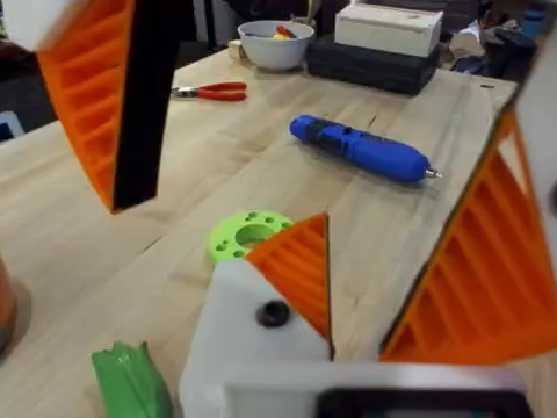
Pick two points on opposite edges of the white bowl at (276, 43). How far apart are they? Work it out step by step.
Actual span ≈ 12.9 cm
Opposite edges: (241, 45), (308, 45)
Span in pixels = 308 - 241 = 67 px
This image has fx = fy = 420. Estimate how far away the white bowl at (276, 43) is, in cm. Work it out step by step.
Depth = focal length * actual span / span in pixels = 420 * 12.9 / 67 = 80.9 cm
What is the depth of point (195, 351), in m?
0.115
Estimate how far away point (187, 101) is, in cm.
71.8
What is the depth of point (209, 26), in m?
3.268
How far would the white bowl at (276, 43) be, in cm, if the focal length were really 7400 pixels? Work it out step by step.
Depth = focal length * actual span / span in pixels = 7400 * 12.9 / 67 = 1424.8 cm
